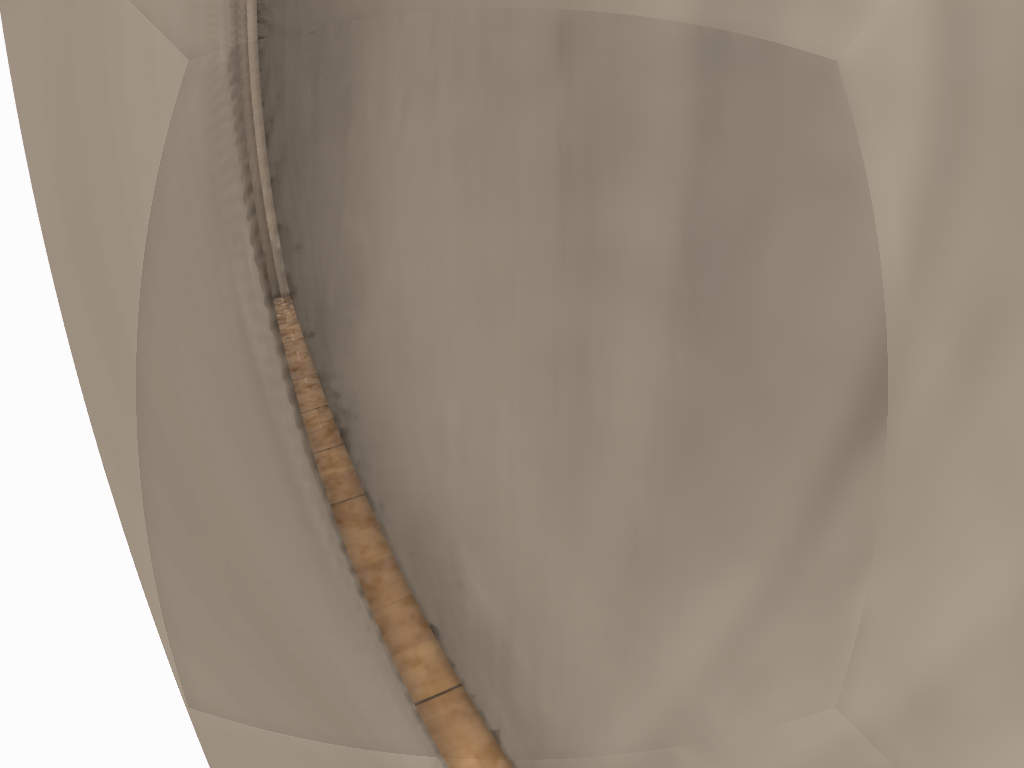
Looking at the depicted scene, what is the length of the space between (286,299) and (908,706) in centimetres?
276.6

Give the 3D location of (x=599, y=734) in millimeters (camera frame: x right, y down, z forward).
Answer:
(57, 227, 249)

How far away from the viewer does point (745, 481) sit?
4.37 inches

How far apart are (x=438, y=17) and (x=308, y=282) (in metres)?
1.017

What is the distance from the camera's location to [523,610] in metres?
0.302

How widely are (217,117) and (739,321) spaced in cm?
15.0

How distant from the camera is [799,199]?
7.8 centimetres

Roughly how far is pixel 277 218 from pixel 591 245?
92.82 inches

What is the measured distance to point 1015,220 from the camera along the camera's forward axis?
0.135 feet

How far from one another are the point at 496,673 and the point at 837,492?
483 millimetres

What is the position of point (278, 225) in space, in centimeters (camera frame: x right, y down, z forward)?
(-114.9, -78.0, 207.5)

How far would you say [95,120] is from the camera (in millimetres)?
15

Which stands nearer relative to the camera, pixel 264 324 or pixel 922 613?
pixel 922 613

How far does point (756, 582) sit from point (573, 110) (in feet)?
0.481

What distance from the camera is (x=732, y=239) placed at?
9.6cm

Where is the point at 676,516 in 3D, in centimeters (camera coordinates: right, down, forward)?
(5.1, 4.1, 13.9)

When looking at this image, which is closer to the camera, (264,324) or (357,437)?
(264,324)

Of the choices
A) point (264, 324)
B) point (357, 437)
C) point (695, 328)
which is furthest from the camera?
point (357, 437)

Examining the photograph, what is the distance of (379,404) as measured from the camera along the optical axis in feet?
1.851

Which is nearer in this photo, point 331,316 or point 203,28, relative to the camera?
point 203,28

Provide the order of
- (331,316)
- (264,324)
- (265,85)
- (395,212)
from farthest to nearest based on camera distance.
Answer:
1. (265,85)
2. (331,316)
3. (395,212)
4. (264,324)

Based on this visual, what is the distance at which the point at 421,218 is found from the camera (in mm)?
264

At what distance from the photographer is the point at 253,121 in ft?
6.307
